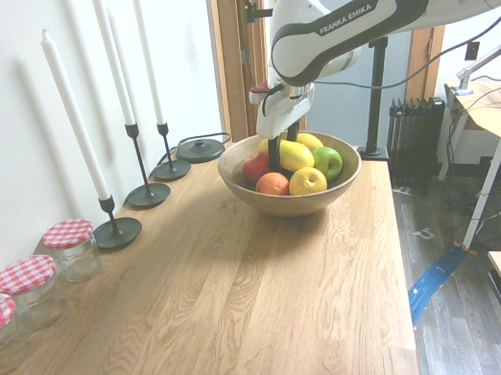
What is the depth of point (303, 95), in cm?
82.1
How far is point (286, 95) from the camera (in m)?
0.741
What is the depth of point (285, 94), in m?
0.743
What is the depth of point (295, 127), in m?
0.849
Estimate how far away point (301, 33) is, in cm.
56.6
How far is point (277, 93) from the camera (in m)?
0.731
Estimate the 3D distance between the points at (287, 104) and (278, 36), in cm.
17.5
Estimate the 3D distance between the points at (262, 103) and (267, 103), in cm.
1.4
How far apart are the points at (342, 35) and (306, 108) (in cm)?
32.1
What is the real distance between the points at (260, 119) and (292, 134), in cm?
15.7
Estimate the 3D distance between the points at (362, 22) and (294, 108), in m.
0.292
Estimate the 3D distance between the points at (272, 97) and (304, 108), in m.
0.149
